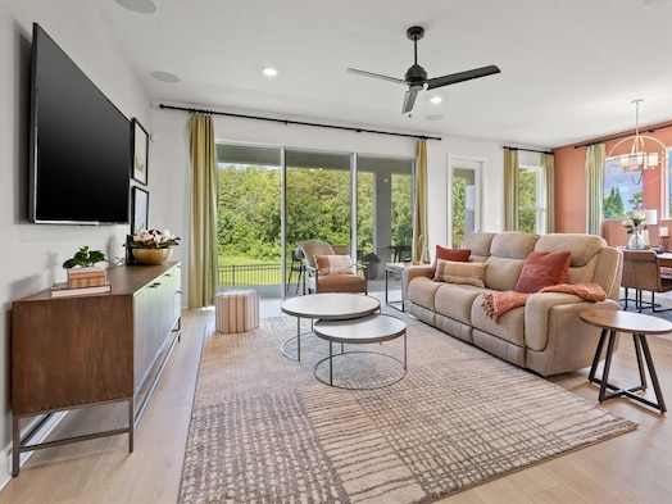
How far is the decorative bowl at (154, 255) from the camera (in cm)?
307.6
